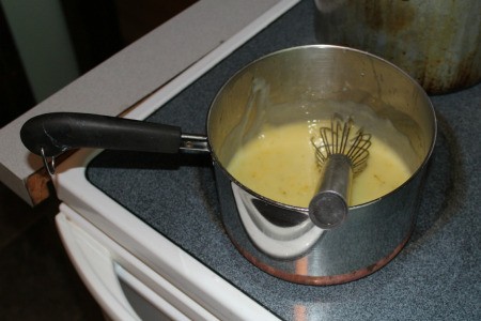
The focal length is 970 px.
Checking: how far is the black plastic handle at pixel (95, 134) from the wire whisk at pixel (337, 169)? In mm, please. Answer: 194
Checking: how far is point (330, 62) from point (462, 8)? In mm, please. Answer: 122
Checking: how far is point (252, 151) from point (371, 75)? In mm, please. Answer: 126
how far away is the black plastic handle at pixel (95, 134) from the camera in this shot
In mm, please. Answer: 769
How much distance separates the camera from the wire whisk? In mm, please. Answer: 767
